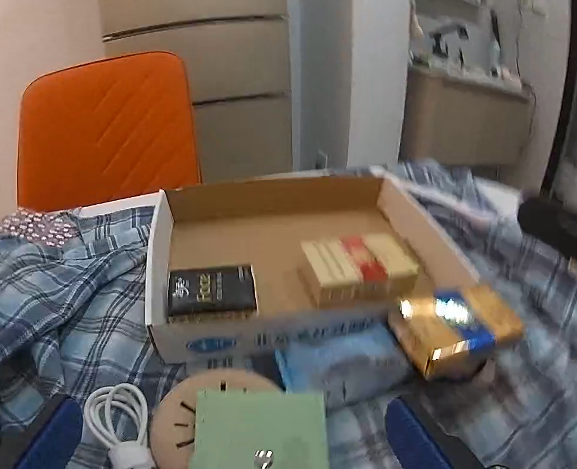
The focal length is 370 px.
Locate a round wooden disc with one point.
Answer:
[183,425]

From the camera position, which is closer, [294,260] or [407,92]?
[294,260]

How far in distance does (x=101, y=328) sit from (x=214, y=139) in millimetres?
903

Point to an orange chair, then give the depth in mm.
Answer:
(107,124), 562 mm

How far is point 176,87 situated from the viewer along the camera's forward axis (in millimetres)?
548

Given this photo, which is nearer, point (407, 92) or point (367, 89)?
point (367, 89)

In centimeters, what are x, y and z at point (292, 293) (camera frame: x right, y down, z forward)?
(0.3, 4.7, 29.0)

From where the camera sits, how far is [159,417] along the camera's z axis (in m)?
0.174

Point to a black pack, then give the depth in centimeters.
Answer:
(210, 290), 25.7 centimeters

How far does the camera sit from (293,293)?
11.42 inches

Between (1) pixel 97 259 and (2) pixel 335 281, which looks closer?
(2) pixel 335 281

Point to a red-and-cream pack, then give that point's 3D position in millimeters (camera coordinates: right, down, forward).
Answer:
(357, 262), at (55, 22, 291)

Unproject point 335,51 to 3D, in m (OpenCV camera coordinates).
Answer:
(0.194, -0.694, 1.251)

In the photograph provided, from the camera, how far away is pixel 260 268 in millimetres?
314

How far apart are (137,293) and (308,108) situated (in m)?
1.459

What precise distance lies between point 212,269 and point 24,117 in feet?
1.875

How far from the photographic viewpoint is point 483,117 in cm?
143.9

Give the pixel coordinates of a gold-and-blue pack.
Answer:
(454, 322)

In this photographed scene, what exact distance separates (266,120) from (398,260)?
900 mm

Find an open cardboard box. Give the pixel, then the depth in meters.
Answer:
(284, 222), 0.376 meters

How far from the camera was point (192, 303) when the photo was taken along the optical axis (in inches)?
9.66

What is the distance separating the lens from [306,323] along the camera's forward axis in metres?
0.226

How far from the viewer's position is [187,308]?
0.242 m
